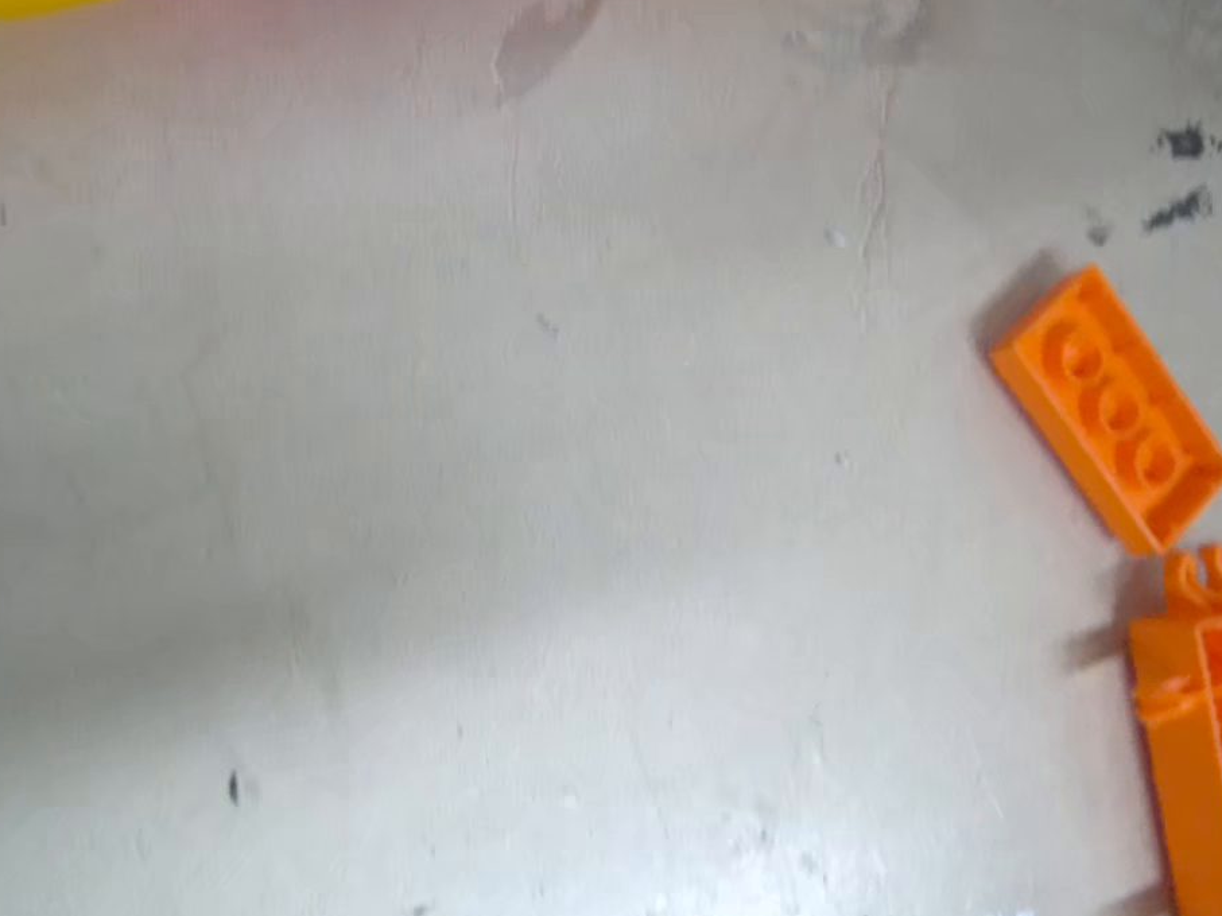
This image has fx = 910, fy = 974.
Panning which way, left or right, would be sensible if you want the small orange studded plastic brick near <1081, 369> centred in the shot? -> right
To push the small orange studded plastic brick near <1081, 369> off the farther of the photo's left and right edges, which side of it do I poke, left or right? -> right
